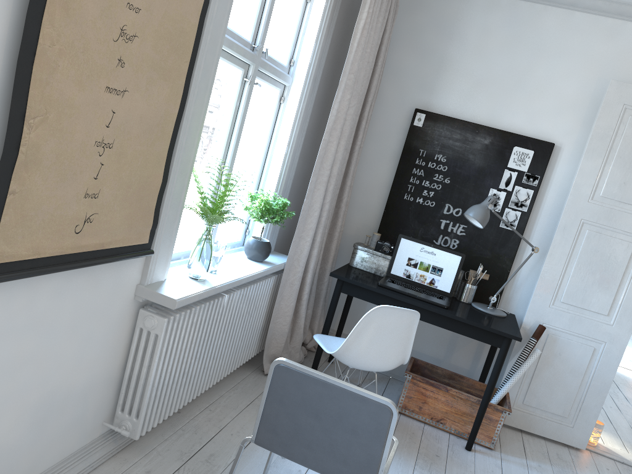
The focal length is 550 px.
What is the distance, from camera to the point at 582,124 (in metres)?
3.58

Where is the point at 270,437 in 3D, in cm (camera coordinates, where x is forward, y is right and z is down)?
(182, -15, 63)

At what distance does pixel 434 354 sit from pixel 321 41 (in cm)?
229

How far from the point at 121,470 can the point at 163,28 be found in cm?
170

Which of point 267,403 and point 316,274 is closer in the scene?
point 267,403

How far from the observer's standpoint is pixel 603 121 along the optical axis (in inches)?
133

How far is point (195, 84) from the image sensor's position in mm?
2053

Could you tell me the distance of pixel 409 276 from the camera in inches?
142

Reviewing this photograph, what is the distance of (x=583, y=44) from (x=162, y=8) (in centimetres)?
292

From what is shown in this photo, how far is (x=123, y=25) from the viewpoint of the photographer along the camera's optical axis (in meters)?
1.57

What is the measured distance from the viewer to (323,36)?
3.16m

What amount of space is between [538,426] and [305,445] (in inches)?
99.3

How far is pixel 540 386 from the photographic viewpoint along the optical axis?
144 inches

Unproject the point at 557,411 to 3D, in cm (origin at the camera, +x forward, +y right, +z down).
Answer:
(367, 162, 111)

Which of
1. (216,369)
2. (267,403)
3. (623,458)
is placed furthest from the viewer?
(623,458)

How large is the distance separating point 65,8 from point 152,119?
0.51 meters

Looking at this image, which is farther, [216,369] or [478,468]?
[478,468]

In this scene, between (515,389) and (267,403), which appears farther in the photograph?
(515,389)

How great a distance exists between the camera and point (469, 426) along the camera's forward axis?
336 cm

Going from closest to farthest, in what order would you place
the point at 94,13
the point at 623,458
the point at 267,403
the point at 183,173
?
the point at 94,13 < the point at 267,403 < the point at 183,173 < the point at 623,458

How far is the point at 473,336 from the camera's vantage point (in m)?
3.18

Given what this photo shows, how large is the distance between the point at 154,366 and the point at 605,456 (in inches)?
125

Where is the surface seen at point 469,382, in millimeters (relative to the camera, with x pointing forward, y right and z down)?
(3626, 1020, 901)
